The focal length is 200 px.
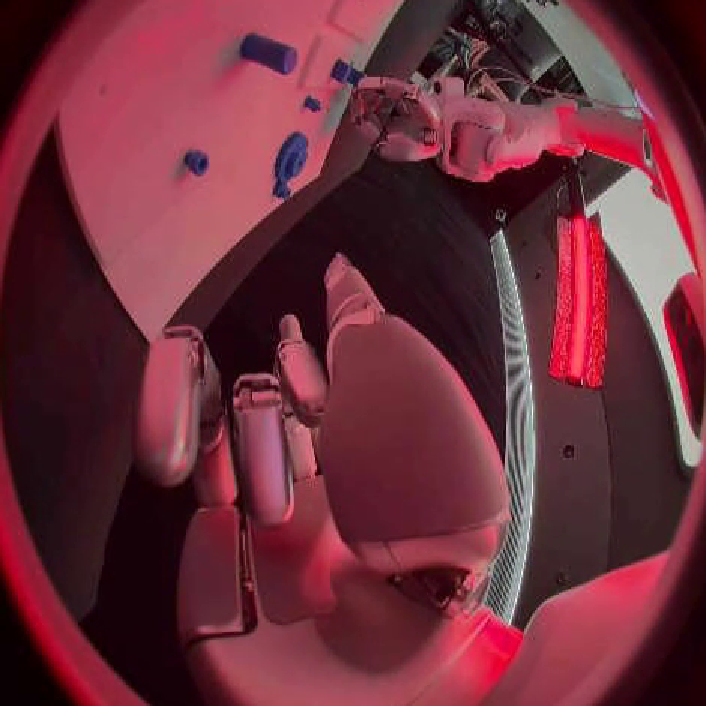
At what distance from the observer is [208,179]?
0.407ft

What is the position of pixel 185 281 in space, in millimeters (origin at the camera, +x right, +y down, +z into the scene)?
(-185, -64, 171)

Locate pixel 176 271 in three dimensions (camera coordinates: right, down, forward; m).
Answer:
(-0.176, -0.066, 0.149)

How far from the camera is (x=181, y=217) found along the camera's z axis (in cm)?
11.9

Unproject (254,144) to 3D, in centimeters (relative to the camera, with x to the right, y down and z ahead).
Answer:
(-10.0, -17.1, 14.9)

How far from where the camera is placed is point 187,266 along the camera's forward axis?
16.2cm

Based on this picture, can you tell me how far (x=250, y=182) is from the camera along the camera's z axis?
0.185m

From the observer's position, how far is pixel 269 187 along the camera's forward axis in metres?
0.232

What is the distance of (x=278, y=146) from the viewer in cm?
18.6

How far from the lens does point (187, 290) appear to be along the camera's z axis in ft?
0.596

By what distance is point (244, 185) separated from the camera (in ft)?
0.587

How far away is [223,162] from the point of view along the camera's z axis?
0.128m
